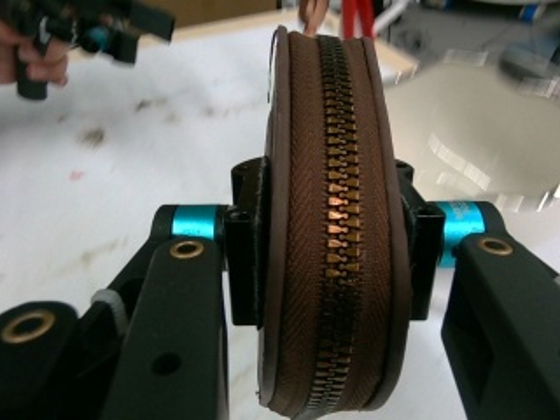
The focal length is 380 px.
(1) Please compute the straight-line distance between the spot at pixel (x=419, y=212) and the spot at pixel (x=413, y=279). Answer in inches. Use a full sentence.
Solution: The straight-line distance between the spot at pixel (x=419, y=212) and the spot at pixel (x=413, y=279) is 0.7 inches.
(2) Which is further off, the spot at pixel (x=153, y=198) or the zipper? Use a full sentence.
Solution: Between the spot at pixel (x=153, y=198) and the zipper, the one lying at greater depth is the spot at pixel (x=153, y=198).
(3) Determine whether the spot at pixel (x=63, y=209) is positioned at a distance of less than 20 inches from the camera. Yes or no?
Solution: yes
